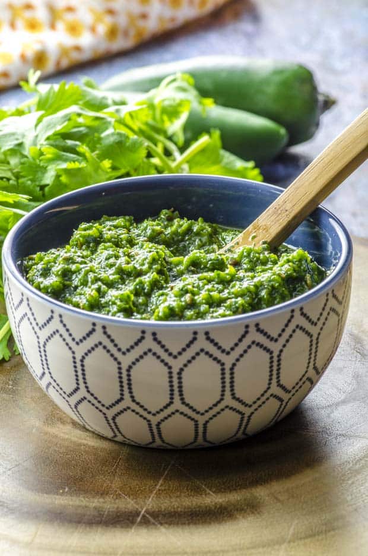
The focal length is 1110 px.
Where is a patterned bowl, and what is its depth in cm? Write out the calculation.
Location: (188, 353)
Opposite edges: (10, 319), (340, 334)
Size in pixels = sqrt((340 - 10)^2 + (334 - 319)^2) = 330 px
Physical size: about 10.4 cm
Distance = focal length * physical size / size in pixels = 1110 * 10.4 / 330 = 35.0 cm
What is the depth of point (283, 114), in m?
0.646
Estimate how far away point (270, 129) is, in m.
0.619
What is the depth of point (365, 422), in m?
0.381
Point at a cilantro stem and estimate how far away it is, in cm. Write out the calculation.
Location: (192, 151)
Opposite edges: (173, 168), (209, 136)
Size in pixels = sqrt((209 - 173)^2 + (168 - 136)^2) = 48 px
Physical size: about 2.2 cm
Distance = focal length * physical size / size in pixels = 1110 * 2.2 / 48 = 50.9 cm
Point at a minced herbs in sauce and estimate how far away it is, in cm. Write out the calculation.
Location: (168, 269)
Opposite edges: (24, 264), (325, 274)
Size in pixels = sqrt((325 - 24)^2 + (274 - 264)^2) = 301 px
Physical size: about 10.1 cm
Distance = focal length * physical size / size in pixels = 1110 * 10.1 / 301 = 37.2 cm
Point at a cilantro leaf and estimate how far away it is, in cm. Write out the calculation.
Location: (222, 161)
Opposite edges: (194, 154), (261, 175)
Size in pixels = sqrt((261 - 194)^2 + (175 - 154)^2) = 70 px
Physical size: about 3.2 cm
Distance = focal length * physical size / size in pixels = 1110 * 3.2 / 70 = 50.7 cm
